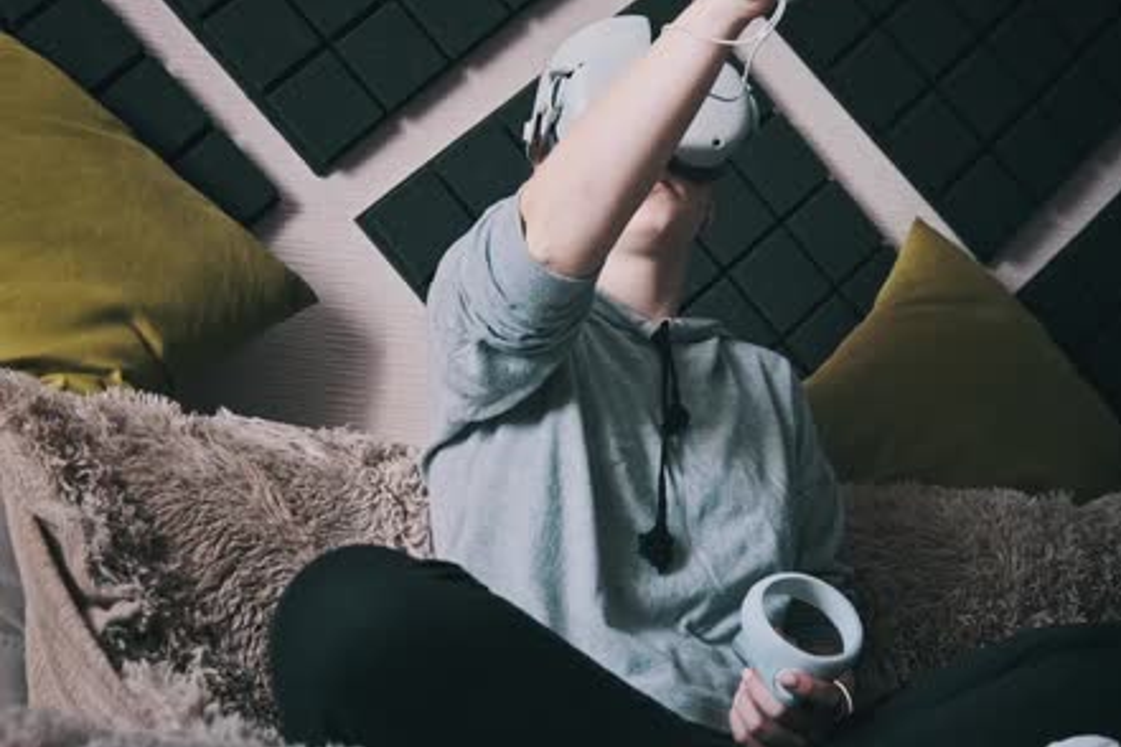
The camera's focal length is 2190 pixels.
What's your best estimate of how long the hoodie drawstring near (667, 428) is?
Around 25 centimetres.
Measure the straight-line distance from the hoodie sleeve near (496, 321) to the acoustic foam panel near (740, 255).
Around 102 centimetres.
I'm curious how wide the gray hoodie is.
Around 50 centimetres.
